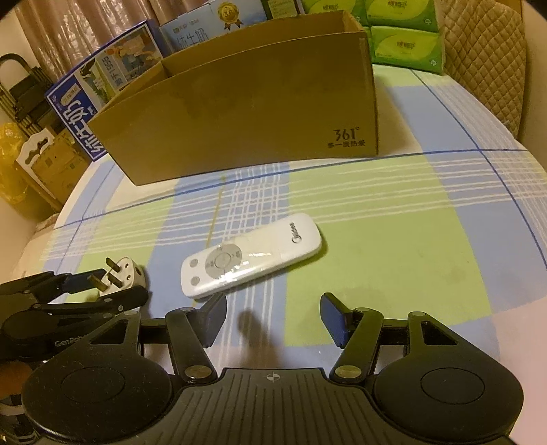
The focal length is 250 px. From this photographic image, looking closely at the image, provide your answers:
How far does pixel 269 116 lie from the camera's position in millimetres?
217

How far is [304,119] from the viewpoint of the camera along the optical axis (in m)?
0.214

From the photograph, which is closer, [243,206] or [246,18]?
[243,206]

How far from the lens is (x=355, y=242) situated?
186 mm

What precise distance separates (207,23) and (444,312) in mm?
541

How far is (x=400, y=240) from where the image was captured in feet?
0.573

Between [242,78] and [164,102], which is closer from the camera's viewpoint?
[242,78]

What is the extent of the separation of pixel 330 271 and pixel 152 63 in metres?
0.493

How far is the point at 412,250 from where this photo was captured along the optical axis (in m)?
0.167

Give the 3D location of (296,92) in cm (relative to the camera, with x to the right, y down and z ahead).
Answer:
(1.9, -12.2, 19.1)

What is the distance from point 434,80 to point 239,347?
18.25 inches

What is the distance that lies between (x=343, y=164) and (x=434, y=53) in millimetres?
310

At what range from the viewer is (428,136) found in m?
0.231

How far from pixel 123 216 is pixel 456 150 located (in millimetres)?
414

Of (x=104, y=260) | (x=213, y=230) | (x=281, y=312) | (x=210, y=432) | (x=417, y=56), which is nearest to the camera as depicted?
(x=210, y=432)

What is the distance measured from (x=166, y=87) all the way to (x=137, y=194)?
0.178 meters

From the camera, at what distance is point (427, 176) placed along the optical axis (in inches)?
7.93

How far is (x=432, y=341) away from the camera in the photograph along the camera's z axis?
0.072 m

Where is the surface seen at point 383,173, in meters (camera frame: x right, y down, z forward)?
(0.103, -0.059, 0.218)

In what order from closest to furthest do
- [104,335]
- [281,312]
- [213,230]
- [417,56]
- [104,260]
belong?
1. [104,335]
2. [281,312]
3. [213,230]
4. [104,260]
5. [417,56]

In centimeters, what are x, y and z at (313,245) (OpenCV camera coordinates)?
(2.9, 0.6, 18.0)

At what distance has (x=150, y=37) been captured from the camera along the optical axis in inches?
12.91

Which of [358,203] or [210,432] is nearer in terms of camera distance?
[210,432]
